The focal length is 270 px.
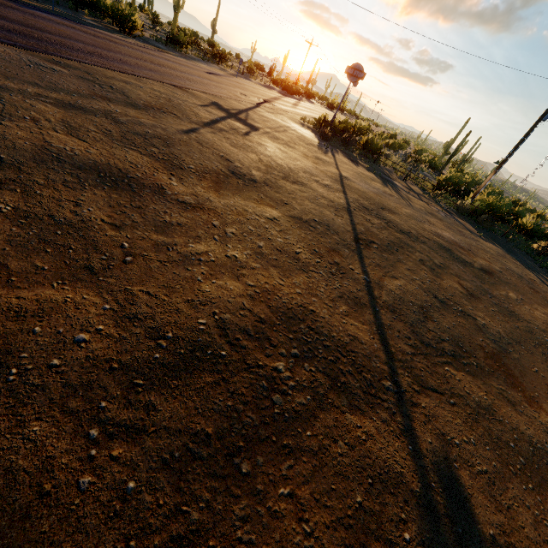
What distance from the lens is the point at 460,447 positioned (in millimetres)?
3320

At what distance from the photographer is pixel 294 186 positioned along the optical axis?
832 centimetres

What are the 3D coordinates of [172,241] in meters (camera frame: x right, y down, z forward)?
(-1.51, -0.49, 4.08)

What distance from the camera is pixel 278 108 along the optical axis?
68.9 ft

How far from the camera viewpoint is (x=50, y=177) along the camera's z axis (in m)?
3.86

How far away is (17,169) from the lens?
3.67 metres

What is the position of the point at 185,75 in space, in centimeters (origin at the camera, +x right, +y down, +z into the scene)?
(-477, -1067, 1475)

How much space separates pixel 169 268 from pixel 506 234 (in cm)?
2452

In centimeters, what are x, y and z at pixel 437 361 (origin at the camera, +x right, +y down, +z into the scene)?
(269, 145, 452)

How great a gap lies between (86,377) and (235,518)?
1.61 metres

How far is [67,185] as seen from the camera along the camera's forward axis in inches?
155

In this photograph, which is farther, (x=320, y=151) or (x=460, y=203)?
(x=460, y=203)

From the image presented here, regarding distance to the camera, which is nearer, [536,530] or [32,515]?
[32,515]

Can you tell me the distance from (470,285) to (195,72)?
19806 mm

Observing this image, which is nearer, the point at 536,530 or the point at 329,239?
the point at 536,530

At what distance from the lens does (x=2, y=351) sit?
2150mm

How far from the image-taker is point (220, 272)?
400cm

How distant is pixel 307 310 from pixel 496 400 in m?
3.39

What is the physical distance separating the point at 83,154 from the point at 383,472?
20.0ft

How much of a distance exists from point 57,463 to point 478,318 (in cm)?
773

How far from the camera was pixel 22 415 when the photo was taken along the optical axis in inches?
76.0

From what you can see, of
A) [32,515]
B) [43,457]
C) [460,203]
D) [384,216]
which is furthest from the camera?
[460,203]

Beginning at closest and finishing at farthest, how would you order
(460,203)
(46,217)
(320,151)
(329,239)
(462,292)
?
(46,217) < (329,239) < (462,292) < (320,151) < (460,203)
